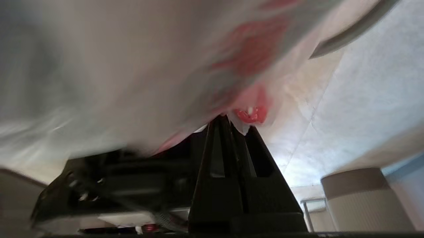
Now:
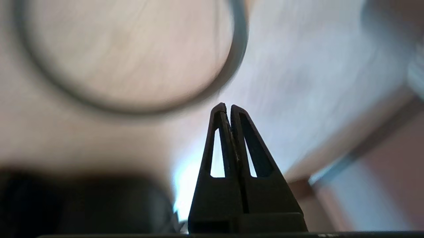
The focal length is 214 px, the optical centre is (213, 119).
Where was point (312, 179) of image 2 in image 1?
[387, 172]
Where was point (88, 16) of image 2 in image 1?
out of view
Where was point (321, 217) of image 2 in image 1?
[396, 212]
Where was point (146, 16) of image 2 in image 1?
out of view
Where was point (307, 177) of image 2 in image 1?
[383, 168]
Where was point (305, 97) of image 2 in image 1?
out of view
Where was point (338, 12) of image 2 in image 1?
out of view
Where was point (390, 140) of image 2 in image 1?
out of view
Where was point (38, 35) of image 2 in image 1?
out of view
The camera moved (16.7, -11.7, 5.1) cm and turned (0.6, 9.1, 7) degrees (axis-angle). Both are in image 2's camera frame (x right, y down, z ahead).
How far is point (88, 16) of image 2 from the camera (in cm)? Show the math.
Same point in image 1: out of view, so can't triangulate
Estimated depth ≈ 22.3 cm
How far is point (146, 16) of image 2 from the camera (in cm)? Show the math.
Same point in image 1: out of view, so can't triangulate
Estimated depth ≈ 24.0 cm
